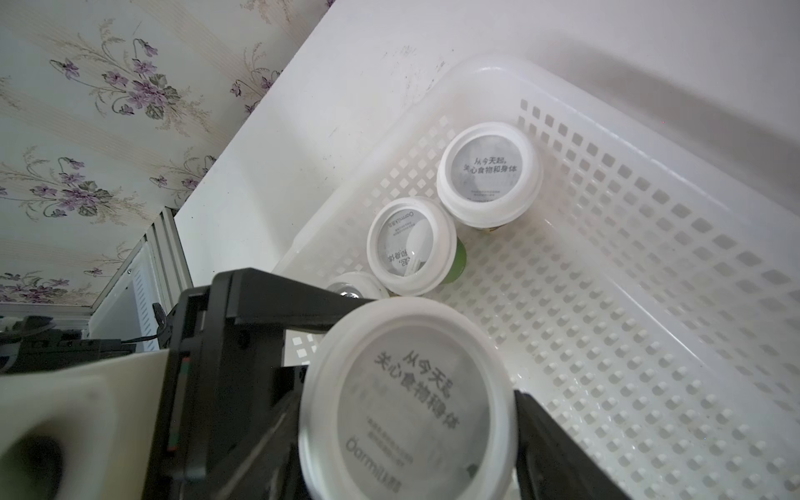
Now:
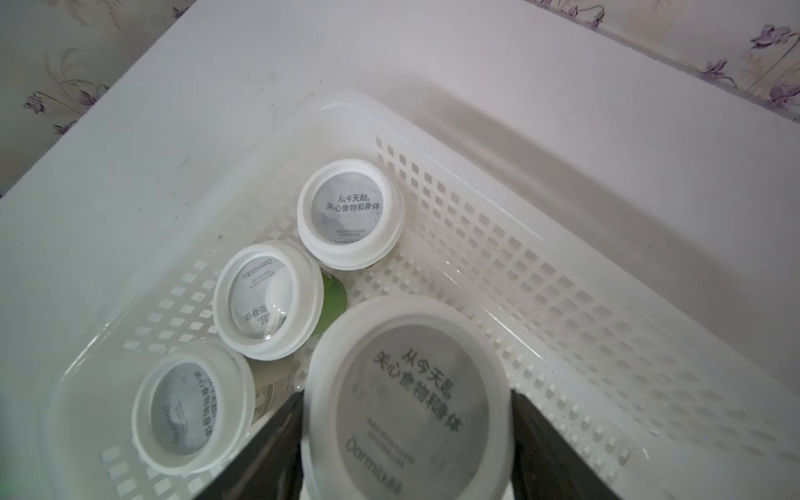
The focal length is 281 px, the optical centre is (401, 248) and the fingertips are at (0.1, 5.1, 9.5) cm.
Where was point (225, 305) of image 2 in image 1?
[375, 246]
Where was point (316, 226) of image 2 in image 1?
[455, 185]
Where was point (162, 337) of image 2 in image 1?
[328, 266]
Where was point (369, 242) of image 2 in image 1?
[502, 203]
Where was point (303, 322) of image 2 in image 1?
[436, 270]
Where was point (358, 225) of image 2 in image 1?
[493, 186]
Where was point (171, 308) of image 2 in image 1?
[336, 246]
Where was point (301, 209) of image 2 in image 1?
[443, 167]
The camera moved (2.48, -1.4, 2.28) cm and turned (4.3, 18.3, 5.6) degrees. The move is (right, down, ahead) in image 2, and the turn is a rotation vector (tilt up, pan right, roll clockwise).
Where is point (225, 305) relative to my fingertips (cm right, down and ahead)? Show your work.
In image 1: (375, 246)
Lens distortion: small
Without the rotation = (375, 246) rotated by (-4.3, -18.3, -5.6) degrees = (279, 275)
Parallax in x = 279 - 225 = 54 px
Pixels from centre = 279 - 401 = -122 px
Depth = (focal length * move right - pixels from centre * move ahead) / parallax = (281 * 2.48 - (-122) * 2.28) / 54 = (696.88 - (-278.16)) / 54 = 975.04 / 54 = 18.1 cm
Right of the camera ~ -11.4 cm
Down from the camera ~ 3.4 cm
From the fingertips = (right, down, depth) - fingertips = (-11.4, 3.4, 18.1) - (0.1, 5.1, 9.5) = (-11.5, -1.7, 8.6) cm
Between the fingers? no
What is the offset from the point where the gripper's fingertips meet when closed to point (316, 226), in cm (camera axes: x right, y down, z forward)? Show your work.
In image 1: (455, 185)
Lens distortion: small
Without the rotation = (455, 185) rotated by (-4.3, -18.3, -5.6) degrees = (359, 207)
Parallax in x = 359 - 316 = 43 px
Pixels from centre = 359 - 401 = -42 px
Depth = (focal length * move right - pixels from centre * move ahead) / parallax = (281 * 2.48 - (-42) * 2.28) / 43 = (696.88 - (-95.76)) / 43 = 792.64 / 43 = 18.4 cm
Right of the camera = (x - centre x) * depth / focal length = (316 - 401) * 18.4 / 281 = -5.6 cm
Down from the camera = (y - centre y) * depth / focal length = (226 - 248) * 18.4 / 281 = -1.4 cm
From the fingertips = (right, down, depth) - fingertips = (-5.6, -1.4, 18.4) - (0.1, 5.1, 9.5) = (-5.7, -6.5, 8.9) cm
Between the fingers? no
